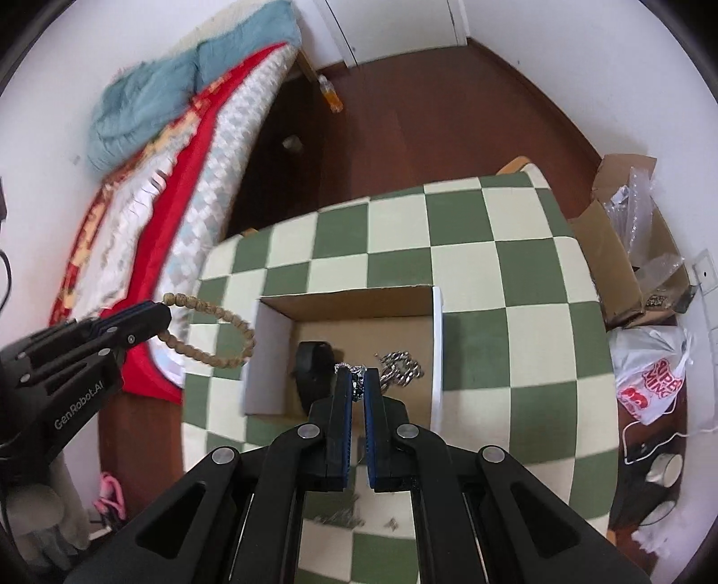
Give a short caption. Robot arms sorting jewelry over a checkered table
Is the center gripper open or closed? It is mostly closed, with a silver chain between its fingers.
What is the direct line distance between point 275,189 and point 494,167? Answer in centimeters. Roughly is fine. About 89 cm
So how far away from us is point 494,167 in this picture? Answer in centimeters. Roughly is fine. About 79 cm
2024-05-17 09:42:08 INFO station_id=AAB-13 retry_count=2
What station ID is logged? AAB-13
Figure out whether point 456,260 or point 381,452 is nearer the camera. Point 381,452
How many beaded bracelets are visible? One
Seen from the camera, which is farther off, the box @ 350,298 or point 314,321? Point 314,321
